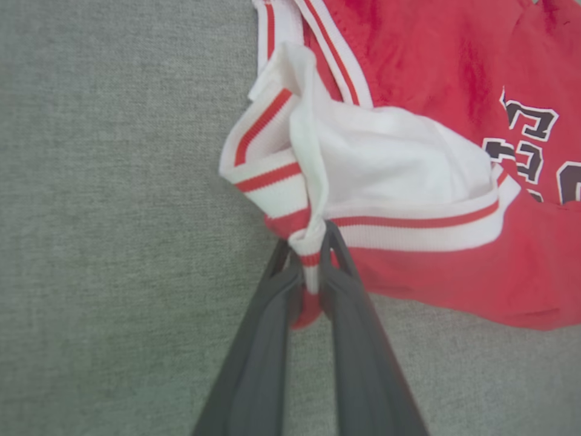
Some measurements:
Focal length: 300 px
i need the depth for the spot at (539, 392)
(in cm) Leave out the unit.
16.1
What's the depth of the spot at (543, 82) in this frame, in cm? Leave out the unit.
17.9
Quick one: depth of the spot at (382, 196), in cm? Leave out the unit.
10.2
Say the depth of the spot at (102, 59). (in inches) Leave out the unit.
5.4
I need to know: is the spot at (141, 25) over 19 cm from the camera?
No
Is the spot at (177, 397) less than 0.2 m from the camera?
Yes
